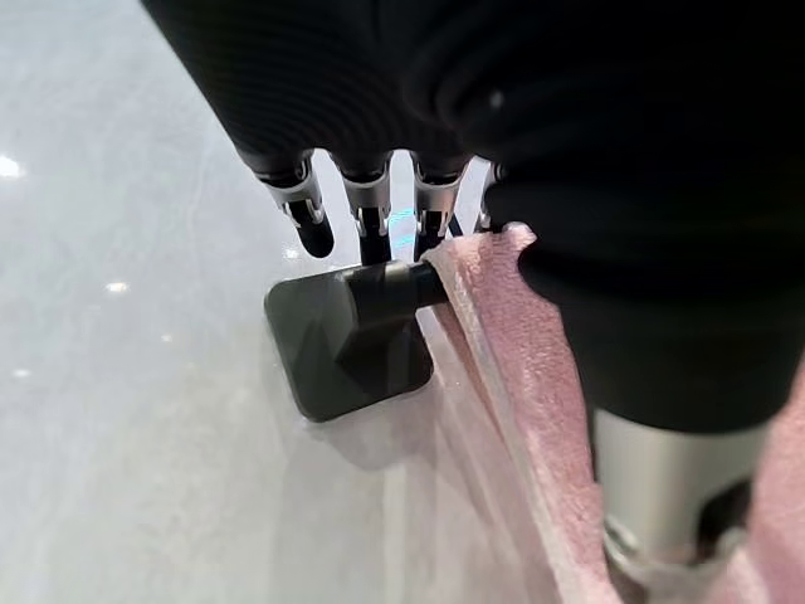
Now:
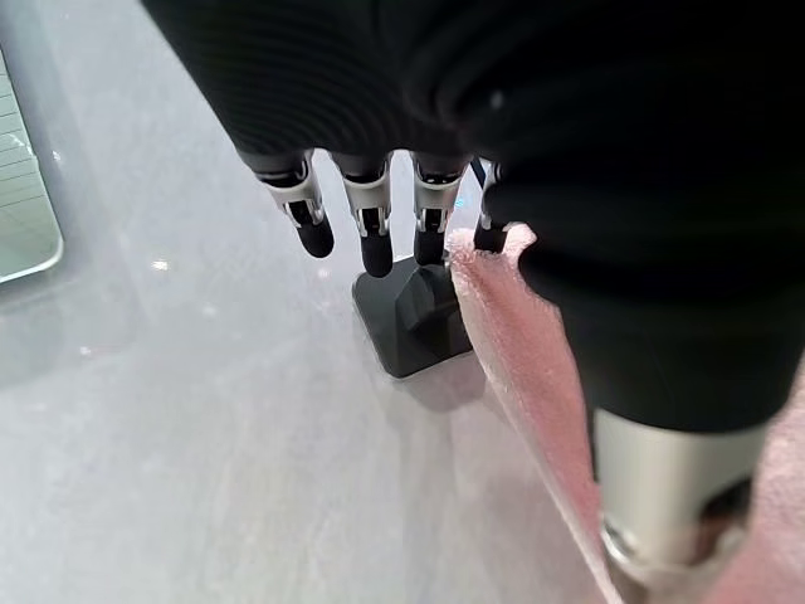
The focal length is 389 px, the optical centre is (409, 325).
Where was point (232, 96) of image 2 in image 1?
on the gripper
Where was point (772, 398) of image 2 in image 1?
on the gripper
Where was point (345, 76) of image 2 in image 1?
on the gripper
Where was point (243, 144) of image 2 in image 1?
on the gripper
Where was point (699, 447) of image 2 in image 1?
on the gripper
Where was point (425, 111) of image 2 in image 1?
on the gripper
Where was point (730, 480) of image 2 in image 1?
on the gripper
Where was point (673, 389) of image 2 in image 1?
on the gripper
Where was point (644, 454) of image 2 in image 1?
on the gripper
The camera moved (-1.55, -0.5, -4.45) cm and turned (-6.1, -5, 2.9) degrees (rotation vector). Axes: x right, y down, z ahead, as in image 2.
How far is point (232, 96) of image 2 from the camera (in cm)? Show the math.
Same point in image 1: it moves with the camera, so can't triangulate
Depth by eye ≈ 7.2 cm
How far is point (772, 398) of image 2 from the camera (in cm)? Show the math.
Same point in image 1: it moves with the camera, so can't triangulate
Depth by eye ≈ 6.0 cm
